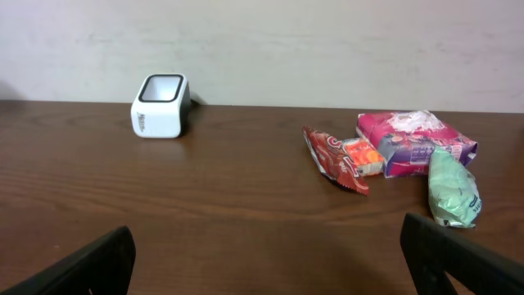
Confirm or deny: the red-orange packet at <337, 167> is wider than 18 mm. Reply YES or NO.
YES
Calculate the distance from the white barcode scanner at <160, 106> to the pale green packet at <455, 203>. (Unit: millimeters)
437
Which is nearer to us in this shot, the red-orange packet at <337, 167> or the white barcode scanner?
red-orange packet
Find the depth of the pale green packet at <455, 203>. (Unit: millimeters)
287
